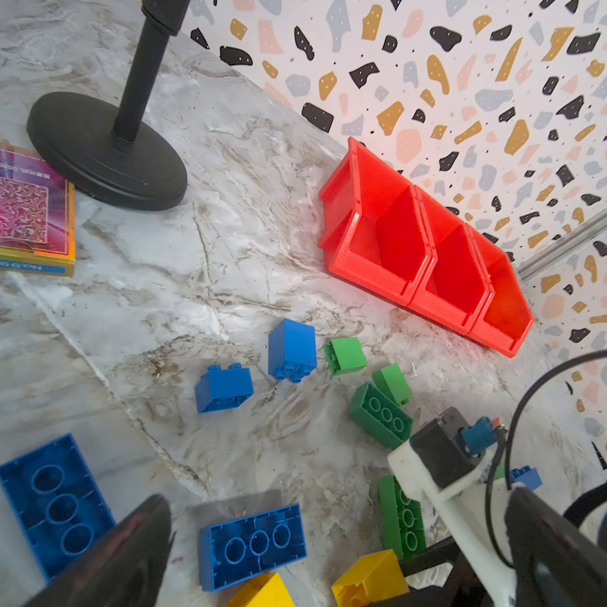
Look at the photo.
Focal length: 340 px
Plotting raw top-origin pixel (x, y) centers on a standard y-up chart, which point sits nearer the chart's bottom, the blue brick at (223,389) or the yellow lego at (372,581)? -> The blue brick.
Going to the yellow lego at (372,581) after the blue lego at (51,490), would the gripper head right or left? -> Right.
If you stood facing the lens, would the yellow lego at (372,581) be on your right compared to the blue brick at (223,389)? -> No.
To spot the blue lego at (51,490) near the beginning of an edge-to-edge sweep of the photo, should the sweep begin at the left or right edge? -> Left.
